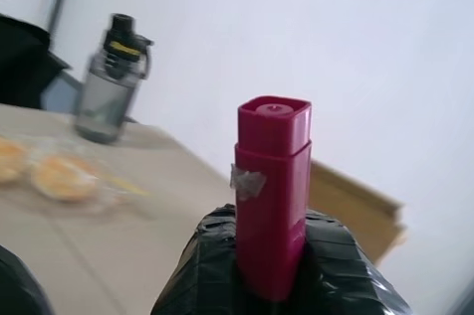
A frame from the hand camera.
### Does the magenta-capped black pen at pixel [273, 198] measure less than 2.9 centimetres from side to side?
yes

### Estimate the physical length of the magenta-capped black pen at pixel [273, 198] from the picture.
roughly 1.3 inches

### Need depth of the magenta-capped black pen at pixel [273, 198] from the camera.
roughly 2.4 inches

